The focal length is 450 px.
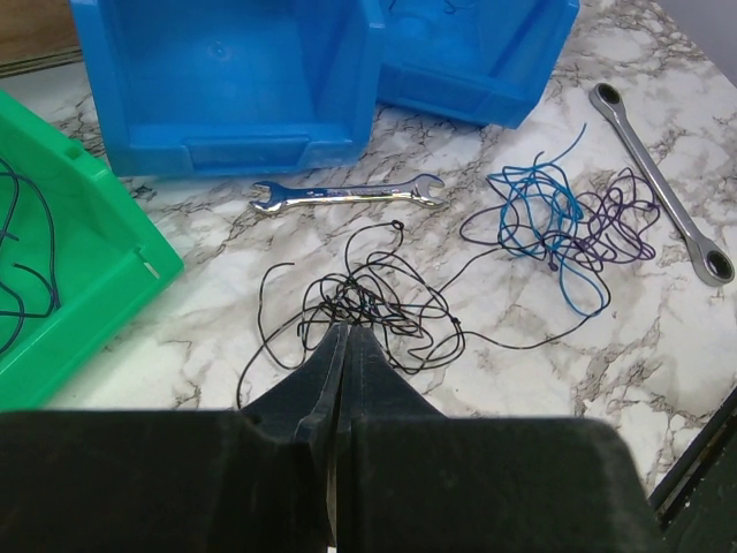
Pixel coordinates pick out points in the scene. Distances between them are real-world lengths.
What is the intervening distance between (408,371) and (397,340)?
2.1 cm

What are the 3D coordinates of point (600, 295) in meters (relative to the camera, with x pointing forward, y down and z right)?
(0.366, 0.011, 0.187)

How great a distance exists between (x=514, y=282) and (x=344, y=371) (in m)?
0.27

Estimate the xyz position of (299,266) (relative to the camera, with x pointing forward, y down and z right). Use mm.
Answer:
(301, -10, -48)

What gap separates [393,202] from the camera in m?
0.34

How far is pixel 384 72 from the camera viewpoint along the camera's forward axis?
1.067ft

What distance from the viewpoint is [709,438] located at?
0.34 m

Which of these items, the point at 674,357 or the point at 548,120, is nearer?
the point at 674,357

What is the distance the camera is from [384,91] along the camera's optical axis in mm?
344

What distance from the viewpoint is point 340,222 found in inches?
12.68

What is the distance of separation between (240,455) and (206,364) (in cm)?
24.4

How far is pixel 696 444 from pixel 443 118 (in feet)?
1.07

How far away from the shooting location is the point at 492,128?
1.329 feet

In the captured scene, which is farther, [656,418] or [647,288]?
[647,288]

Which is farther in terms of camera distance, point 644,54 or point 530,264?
point 644,54

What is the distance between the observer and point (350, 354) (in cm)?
11.4

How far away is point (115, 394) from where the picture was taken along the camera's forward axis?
0.24m

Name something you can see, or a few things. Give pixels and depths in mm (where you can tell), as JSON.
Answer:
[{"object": "small wrench", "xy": [344, 194], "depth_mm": 328}, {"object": "long wrench", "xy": [658, 180], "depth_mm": 435}, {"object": "green bin", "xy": [103, 265]}]
